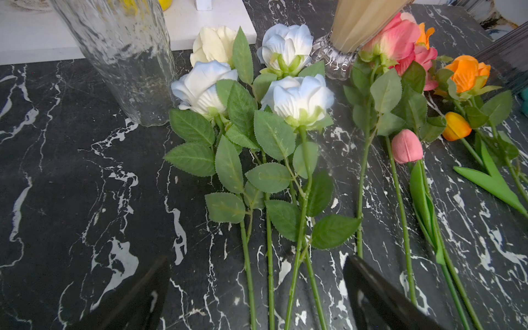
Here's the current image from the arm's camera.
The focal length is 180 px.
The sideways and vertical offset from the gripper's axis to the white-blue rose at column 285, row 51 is 4 cm to the right and 10 cm up.
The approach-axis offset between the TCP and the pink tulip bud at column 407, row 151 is 17 cm.
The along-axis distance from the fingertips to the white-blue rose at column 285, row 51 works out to 23 cm.
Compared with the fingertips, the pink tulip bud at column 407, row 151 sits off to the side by 21 cm to the right.
